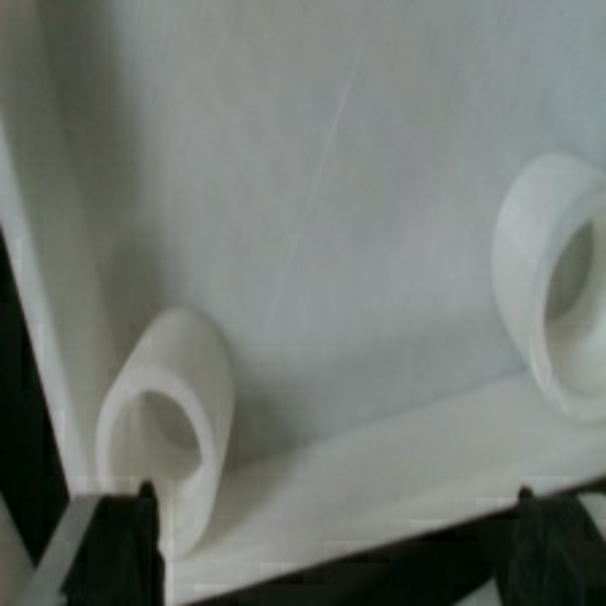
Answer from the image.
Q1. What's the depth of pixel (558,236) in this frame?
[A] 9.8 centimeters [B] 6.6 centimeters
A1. A

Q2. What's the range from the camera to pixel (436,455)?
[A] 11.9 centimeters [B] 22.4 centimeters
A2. A

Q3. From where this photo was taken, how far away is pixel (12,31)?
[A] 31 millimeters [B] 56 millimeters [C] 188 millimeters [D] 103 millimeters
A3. D

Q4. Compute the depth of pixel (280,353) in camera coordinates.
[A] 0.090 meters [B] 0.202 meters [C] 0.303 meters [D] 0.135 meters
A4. D

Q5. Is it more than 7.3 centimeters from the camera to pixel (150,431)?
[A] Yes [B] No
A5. A

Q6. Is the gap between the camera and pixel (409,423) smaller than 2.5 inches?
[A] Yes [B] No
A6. B

